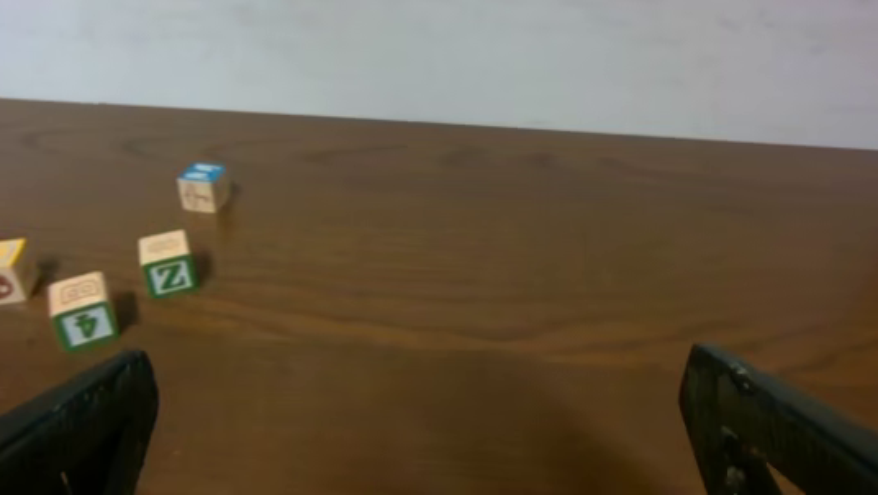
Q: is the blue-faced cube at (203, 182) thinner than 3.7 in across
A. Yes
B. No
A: A
